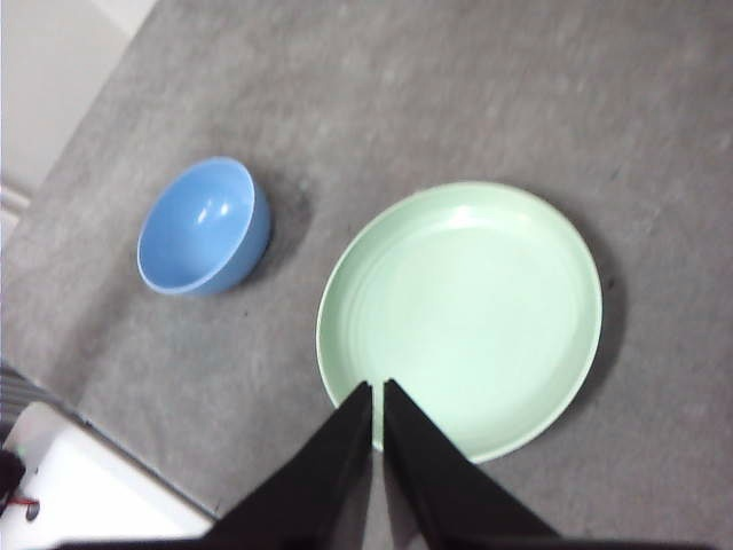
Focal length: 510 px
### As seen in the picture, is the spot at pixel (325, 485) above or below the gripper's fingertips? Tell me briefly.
In the picture, the spot at pixel (325, 485) is below the gripper's fingertips.

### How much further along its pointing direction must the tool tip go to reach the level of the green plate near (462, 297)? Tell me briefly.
23.4 centimeters from the fingertips.

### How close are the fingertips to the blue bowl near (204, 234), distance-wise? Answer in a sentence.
It's 43.8 centimeters.

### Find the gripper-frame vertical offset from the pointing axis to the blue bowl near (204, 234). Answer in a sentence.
The up/down offset of the blue bowl near (204, 234) from the tool axis, in the gripper's frame, is 7.9 centimeters down.

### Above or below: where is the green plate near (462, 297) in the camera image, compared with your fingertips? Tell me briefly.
In the camera image, the green plate near (462, 297) is above the fingertips.

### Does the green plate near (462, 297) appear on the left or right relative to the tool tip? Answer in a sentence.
I'm going with right.

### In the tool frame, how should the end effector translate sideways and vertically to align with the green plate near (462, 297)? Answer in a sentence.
It's 6.2 centimeters right and 7.7 centimeters down in the gripper's frame.

